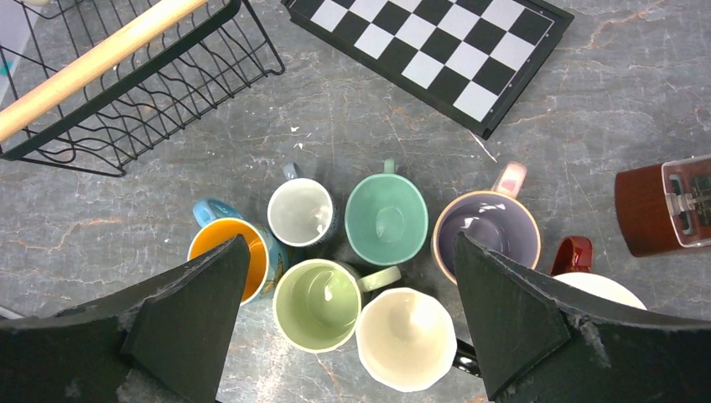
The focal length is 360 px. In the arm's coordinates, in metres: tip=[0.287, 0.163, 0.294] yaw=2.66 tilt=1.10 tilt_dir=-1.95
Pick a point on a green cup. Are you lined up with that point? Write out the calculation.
Green cup: at (386, 207)
Going straight down, the gripper lands at: (393, 263)
Offset right in the image ≈ -0.011 m
Offset up in the image ≈ 0.066 m
Image right, in the arm's axes = (cos(yaw), sin(yaw)) = (cos(2.66), sin(2.66)) = (-0.886, 0.463)
Image up, in the arm's axes = (-sin(yaw), cos(yaw)) = (-0.463, -0.886)
Move = offset right × image right + offset up × image up = -0.011 × (-0.886, 0.463) + 0.066 × (-0.463, -0.886) = (-0.021, -0.064) m
Goal = tip + move = (0.287, 0.163) + (-0.021, -0.064) = (0.266, 0.099) m
Length of the move = √((-0.021)² + (-0.064)²) = 0.067 m
Lined up (within 0.02 m)? 0.067 ≥ 0.02, so no
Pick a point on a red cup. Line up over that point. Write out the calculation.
Red cup: at (573, 258)
Going straight down, the gripper lands at: (393, 263)
Offset right in the image ≈ 0.165 m
Offset up in the image ≈ 0.004 m
Image right, in the arm's axes = (cos(yaw), sin(yaw)) = (cos(2.66), sin(2.66)) = (-0.886, 0.463)
Image up, in the arm's axes = (-sin(yaw), cos(yaw)) = (-0.463, -0.886)
Move = offset right × image right + offset up × image up = 0.165 × (-0.886, 0.463) + 0.004 × (-0.463, -0.886) = (-0.148, 0.073) m
Goal = tip + move = (0.287, 0.163) + (-0.148, 0.073) = (0.139, 0.236) m
Length of the move = √((-0.148)² + 0.073²) = 0.165 m
Lined up before the move (within 0.02 m)? 0.165 ≥ 0.02, so no
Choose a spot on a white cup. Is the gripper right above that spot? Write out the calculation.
White cup: at (302, 213)
Going straight down, the gripper lands at: (393, 263)
Offset right in the image ≈ -0.100 m
Offset up in the image ≈ 0.055 m
Image right, in the arm's axes = (cos(yaw), sin(yaw)) = (cos(2.66), sin(2.66)) = (-0.886, 0.463)
Image up, in the arm's axes = (-sin(yaw), cos(yaw)) = (-0.463, -0.886)
Move = offset right × image right + offset up × image up = -0.100 × (-0.886, 0.463) + 0.055 × (-0.463, -0.886) = (0.063, -0.095) m
Goal = tip + move = (0.287, 0.163) + (0.063, -0.095) = (0.350, 0.068) m
Length of the move = √(0.063² + (-0.095)²) = 0.114 m
Lined up (within 0.02 m)? 0.114 ≥ 0.02, so no
